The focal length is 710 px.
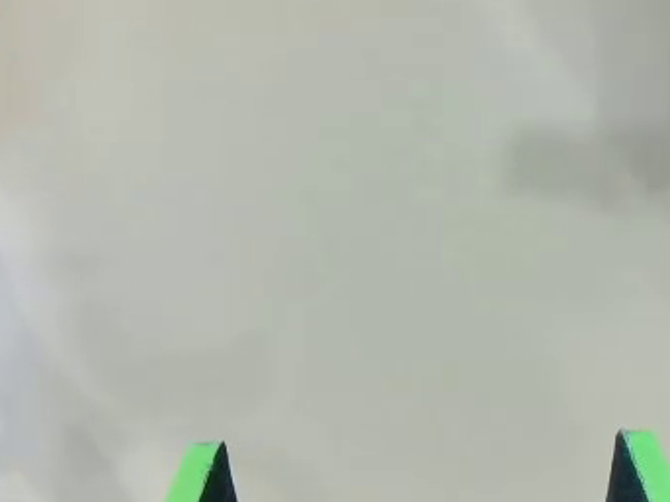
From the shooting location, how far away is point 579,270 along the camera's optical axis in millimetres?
336

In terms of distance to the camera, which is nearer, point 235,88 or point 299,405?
point 235,88

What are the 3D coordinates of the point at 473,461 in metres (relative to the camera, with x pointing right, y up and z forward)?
(0.078, -0.122, 0.391)

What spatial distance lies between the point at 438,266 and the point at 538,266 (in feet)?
0.169

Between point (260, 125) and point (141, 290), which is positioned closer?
point (260, 125)

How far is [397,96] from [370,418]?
0.610 feet

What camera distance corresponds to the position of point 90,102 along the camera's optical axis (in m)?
0.415

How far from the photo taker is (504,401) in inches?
14.66

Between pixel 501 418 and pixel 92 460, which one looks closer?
pixel 501 418

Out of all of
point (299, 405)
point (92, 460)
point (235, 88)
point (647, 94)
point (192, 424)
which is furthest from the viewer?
point (92, 460)

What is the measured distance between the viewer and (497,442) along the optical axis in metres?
0.382

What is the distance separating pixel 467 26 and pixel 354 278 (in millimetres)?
146

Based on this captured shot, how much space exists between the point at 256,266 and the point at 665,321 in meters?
0.224

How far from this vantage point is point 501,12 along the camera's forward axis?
1.025 ft

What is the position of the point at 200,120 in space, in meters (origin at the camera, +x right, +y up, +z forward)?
(-0.076, 0.073, 0.389)

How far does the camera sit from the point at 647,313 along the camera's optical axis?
0.329 metres

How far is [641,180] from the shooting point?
0.311 m

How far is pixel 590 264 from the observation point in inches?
13.09

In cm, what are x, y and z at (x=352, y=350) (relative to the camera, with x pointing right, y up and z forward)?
(0.9, -5.6, 39.7)

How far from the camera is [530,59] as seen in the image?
1.031ft

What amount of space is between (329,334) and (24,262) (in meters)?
0.237

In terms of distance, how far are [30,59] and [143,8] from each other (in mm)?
100

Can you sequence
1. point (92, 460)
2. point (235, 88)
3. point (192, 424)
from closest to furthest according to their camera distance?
point (235, 88) → point (192, 424) → point (92, 460)
